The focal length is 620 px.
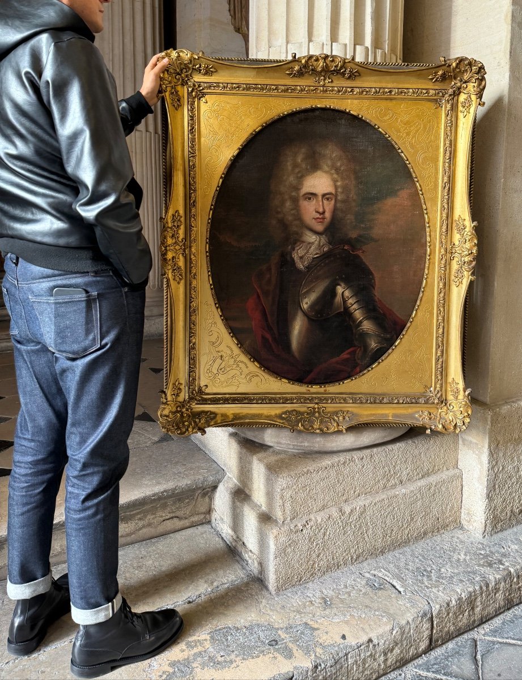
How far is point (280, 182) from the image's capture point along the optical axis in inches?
88.7

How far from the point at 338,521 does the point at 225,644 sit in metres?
0.66

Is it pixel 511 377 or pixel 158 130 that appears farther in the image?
pixel 158 130

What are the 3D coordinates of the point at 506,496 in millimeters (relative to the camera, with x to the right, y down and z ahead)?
(1134, 724, 2850)

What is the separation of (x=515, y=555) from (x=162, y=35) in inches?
245

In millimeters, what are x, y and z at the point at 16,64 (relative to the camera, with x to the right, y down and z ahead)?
(-644, -723, 1621)

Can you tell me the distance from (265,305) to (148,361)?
2995mm

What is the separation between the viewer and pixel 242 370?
7.73 feet

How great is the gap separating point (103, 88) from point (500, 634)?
239cm

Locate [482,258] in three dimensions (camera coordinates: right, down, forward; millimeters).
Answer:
(961, -356, 2680)

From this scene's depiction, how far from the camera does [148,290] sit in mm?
6652

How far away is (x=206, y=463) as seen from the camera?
115 inches

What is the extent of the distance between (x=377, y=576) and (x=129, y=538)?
3.43 feet

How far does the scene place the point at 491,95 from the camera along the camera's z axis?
2547 mm

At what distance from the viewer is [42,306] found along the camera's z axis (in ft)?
5.74

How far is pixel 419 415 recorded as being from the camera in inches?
96.9

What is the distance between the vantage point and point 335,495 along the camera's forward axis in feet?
8.21

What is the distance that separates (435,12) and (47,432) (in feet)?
7.94

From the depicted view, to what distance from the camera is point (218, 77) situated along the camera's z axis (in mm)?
2160

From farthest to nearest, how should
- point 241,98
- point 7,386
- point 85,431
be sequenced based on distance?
1. point 7,386
2. point 241,98
3. point 85,431

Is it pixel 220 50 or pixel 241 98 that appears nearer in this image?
pixel 241 98

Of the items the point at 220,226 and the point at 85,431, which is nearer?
the point at 85,431

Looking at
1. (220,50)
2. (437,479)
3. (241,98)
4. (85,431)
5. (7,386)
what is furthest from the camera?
(220,50)
